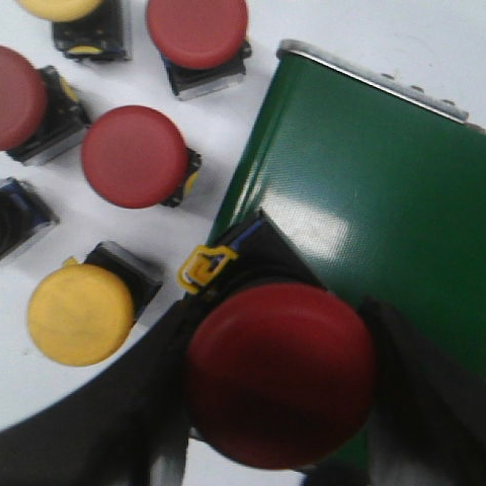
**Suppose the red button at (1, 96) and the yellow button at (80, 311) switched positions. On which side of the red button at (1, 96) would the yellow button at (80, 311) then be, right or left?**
left

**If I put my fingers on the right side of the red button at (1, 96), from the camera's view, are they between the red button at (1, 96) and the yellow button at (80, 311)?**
yes

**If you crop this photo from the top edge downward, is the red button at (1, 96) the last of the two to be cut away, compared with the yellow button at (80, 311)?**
no

